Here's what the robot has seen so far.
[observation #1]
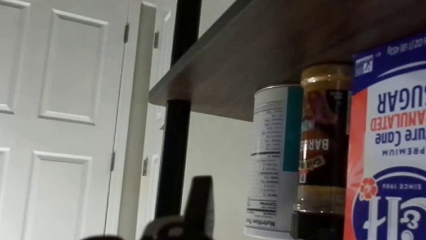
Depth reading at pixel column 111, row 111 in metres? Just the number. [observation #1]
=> 2.41
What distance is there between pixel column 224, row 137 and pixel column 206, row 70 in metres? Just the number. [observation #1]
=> 1.06
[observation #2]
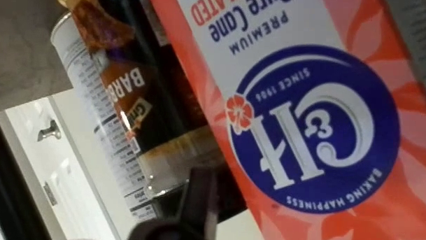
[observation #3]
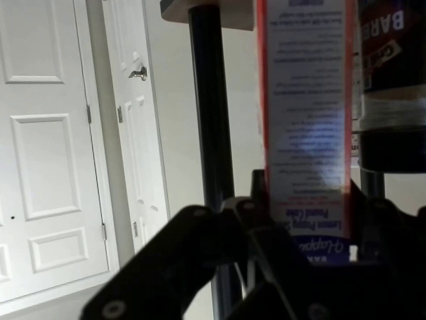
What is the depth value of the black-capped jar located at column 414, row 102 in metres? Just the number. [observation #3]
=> 0.15
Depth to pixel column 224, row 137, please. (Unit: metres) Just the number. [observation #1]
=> 1.42
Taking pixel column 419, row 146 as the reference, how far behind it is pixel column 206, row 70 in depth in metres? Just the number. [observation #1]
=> 0.14
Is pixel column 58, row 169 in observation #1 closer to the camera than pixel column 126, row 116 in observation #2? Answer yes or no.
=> no
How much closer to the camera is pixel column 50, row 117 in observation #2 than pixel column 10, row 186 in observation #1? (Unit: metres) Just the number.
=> 0.48
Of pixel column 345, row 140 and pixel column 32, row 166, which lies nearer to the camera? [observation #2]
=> pixel column 345, row 140
